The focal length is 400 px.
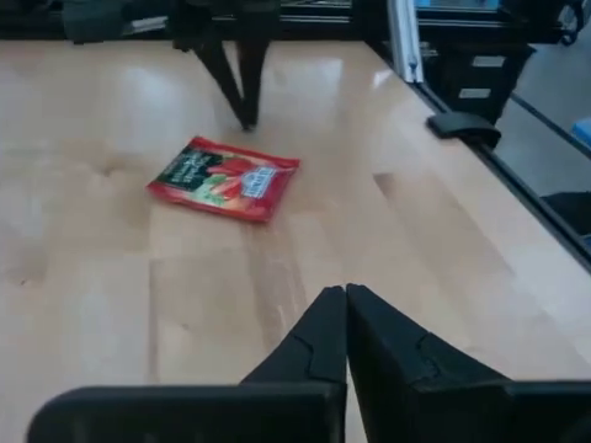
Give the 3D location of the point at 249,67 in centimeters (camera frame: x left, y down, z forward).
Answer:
(3.1, -10.5, 27.3)

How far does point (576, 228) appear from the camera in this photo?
56.7 cm

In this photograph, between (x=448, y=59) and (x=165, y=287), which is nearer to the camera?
(x=165, y=287)

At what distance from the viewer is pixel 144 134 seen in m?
0.283

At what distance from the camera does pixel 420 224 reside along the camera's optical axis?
0.236 metres

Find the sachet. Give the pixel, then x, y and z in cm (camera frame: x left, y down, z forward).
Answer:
[224, 180], at (4.4, -2.6, 25.1)

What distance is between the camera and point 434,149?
29.9cm

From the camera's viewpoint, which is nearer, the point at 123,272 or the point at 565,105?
the point at 123,272

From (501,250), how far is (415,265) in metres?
0.056

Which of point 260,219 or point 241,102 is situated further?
point 241,102

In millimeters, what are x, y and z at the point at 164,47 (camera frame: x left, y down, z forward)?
(130, -173, 399)

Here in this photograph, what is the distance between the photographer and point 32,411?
0.473ft

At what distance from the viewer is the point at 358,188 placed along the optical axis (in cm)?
25.6

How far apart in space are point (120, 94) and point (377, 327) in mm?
315

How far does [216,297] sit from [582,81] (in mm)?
3294

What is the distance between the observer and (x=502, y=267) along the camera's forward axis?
0.215m

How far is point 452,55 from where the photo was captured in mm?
495

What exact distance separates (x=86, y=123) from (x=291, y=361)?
284 mm
